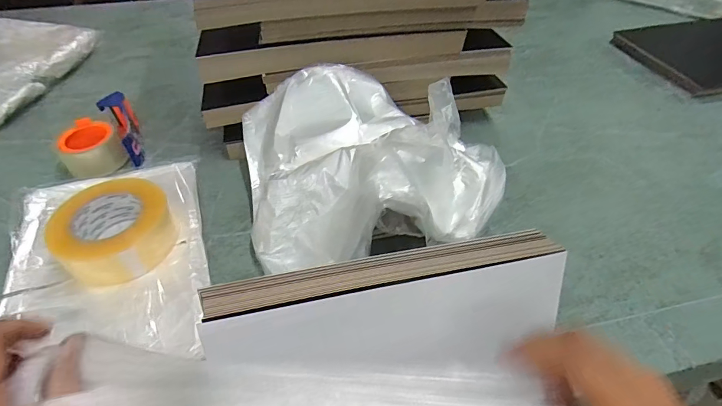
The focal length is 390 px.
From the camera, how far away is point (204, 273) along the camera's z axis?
0.48 metres

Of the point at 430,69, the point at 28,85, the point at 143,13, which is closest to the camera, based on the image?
the point at 430,69

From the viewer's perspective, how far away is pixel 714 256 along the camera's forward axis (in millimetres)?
491

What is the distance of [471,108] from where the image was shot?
0.71 metres

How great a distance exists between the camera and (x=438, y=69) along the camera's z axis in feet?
2.05

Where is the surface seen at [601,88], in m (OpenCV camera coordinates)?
(0.469, -0.222, 0.768)

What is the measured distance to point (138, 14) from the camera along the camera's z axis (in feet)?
3.32

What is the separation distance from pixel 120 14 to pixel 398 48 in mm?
818

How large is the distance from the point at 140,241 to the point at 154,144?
272 millimetres

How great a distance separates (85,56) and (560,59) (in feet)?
3.45

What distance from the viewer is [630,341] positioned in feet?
1.39

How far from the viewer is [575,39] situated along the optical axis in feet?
3.01

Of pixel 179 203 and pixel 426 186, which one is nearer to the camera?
pixel 426 186

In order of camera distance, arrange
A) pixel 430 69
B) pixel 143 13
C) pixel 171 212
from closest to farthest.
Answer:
pixel 171 212, pixel 430 69, pixel 143 13

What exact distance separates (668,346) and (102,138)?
807 mm

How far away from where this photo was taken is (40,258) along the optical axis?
1.585 ft

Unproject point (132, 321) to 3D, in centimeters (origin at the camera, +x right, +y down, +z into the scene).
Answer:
(-24.6, 12.7, 42.4)

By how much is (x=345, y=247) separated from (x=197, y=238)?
0.22 m

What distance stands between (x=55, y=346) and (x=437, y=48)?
1.881ft

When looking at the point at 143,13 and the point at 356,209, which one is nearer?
the point at 356,209

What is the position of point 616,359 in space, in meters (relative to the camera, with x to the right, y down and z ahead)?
(0.128, 0.078, 0.198)

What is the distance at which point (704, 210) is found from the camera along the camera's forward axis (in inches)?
21.52
